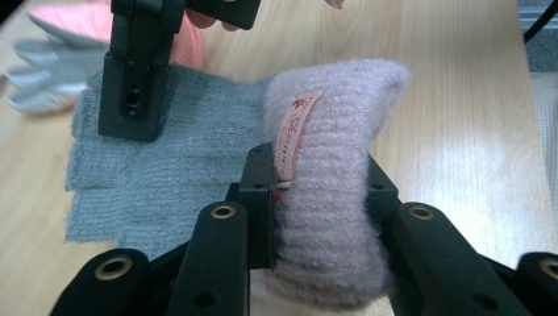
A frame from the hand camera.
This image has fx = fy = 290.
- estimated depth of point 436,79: 0.198 metres
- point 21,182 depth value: 0.244 metres
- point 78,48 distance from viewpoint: 0.257 metres
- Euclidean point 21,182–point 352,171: 0.293 metres
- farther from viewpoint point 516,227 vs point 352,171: point 516,227
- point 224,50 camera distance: 0.263 metres
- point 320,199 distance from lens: 0.077 metres
